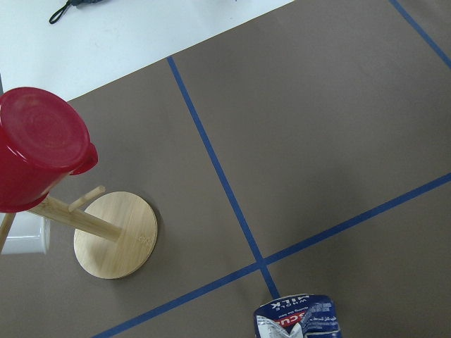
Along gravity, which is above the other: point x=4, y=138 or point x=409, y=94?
point x=4, y=138
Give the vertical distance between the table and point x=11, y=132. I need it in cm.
29.9
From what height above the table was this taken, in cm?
46.3
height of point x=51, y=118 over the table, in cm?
27.6
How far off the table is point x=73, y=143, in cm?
26.3
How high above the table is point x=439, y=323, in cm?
0.0
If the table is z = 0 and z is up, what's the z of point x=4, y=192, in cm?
27.1
